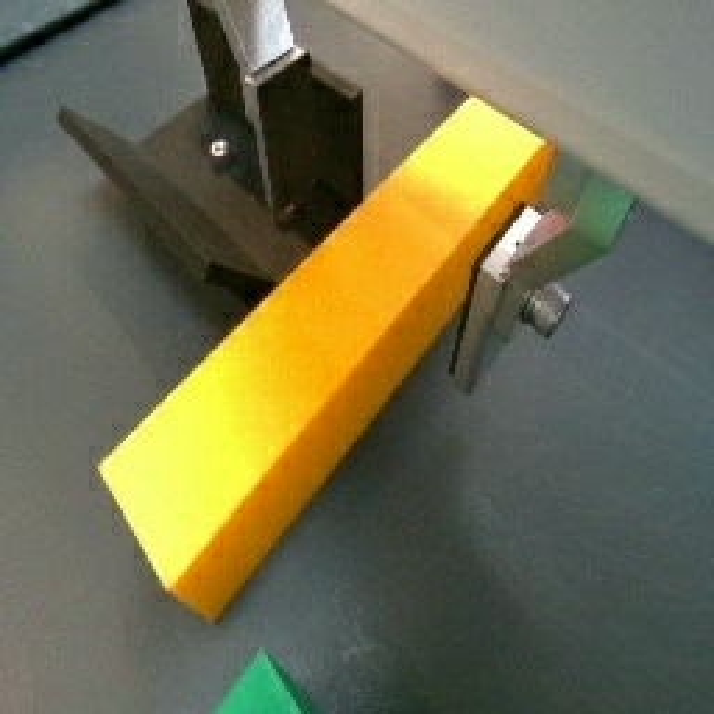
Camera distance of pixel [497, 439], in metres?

0.161

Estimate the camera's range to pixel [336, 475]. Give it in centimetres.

15.8

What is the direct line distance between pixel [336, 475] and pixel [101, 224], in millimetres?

163

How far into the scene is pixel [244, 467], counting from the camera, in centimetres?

12.2

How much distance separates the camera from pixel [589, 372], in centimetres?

17.2

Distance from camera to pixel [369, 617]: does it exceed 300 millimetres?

no

